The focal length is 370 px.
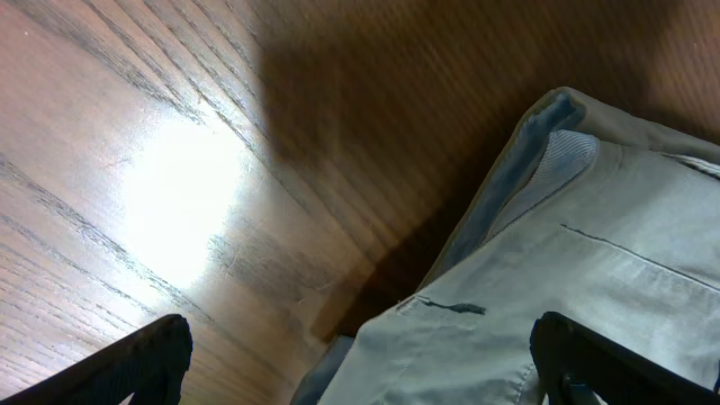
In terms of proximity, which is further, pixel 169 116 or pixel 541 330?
pixel 169 116

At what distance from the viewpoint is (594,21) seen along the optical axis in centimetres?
13.9

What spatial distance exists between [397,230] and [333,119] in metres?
0.058

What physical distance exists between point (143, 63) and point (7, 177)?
7.0cm

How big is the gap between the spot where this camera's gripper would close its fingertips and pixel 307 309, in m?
0.091

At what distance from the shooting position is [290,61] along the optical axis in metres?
0.132

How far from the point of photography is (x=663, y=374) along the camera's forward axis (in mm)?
61

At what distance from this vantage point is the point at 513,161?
0.151 m

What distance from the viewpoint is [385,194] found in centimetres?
15.9

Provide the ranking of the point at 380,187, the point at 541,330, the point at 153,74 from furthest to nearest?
the point at 380,187
the point at 153,74
the point at 541,330

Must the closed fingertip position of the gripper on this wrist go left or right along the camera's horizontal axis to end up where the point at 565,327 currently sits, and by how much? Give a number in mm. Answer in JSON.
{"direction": "right", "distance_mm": 46}

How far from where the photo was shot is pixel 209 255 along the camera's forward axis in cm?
16.2

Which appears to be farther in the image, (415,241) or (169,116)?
(415,241)

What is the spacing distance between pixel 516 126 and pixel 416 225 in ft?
0.197

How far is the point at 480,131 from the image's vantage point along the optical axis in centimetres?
15.2

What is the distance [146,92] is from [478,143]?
0.426 feet

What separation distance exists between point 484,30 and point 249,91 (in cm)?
9.0

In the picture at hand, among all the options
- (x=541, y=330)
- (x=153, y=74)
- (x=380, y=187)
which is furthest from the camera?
(x=380, y=187)

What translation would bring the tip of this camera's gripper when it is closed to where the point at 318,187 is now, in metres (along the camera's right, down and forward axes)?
(-0.017, -0.040, 0.059)

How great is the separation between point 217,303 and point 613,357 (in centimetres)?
15.8

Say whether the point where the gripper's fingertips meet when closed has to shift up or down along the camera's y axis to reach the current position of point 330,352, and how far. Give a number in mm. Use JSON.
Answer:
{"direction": "down", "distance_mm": 45}

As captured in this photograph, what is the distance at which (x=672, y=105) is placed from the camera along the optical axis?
0.517ft

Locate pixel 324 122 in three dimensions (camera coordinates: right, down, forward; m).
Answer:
(-0.015, -0.032, 0.143)

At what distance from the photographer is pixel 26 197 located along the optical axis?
14.1 centimetres

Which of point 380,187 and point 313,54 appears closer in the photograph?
point 313,54

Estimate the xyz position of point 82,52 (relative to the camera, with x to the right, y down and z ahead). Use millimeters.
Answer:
(-95, -51, 123)

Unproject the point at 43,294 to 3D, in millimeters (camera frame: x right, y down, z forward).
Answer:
(-141, 40, 159)
